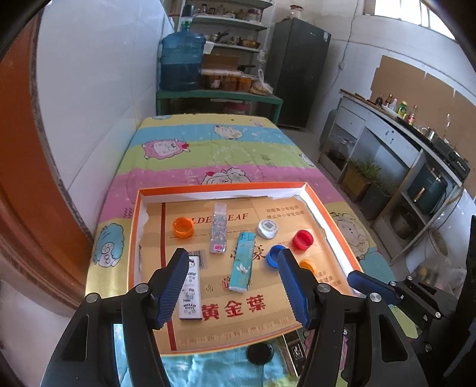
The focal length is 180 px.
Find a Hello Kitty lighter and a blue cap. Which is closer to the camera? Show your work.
Hello Kitty lighter: pixel (240, 277), depth ≈ 20.5 cm
Blue cap: pixel (271, 257), depth ≈ 23.2 cm
Depths: 20.5 < 23.2
Closer to the camera: Hello Kitty lighter
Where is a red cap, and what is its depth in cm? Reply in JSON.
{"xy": [303, 239], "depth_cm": 26.5}
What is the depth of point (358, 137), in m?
1.128
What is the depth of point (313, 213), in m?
0.315
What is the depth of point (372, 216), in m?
1.075
